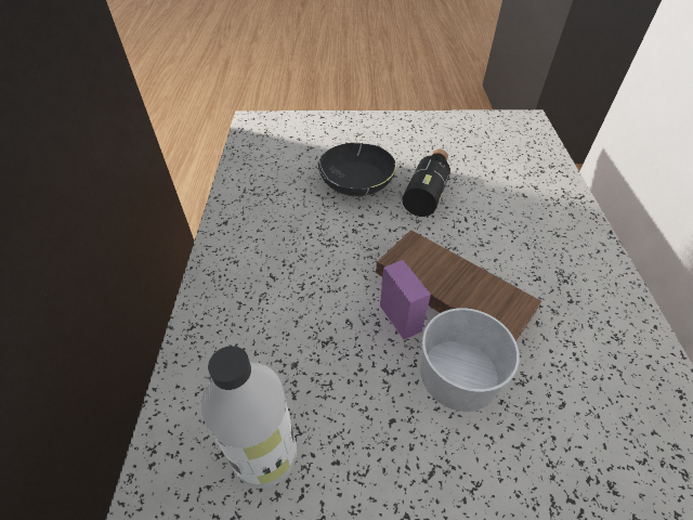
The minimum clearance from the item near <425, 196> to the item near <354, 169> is 3.1 cm.
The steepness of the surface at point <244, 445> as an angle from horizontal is 90 deg.
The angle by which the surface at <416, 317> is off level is 90 deg.
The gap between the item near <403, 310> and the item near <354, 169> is 20.2 cm.
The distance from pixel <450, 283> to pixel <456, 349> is 9.2 cm.
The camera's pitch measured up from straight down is 42 deg.
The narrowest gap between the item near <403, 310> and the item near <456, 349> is 1.9 cm.
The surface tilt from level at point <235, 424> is 61 deg.
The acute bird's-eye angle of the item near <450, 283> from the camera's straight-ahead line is 50 deg.
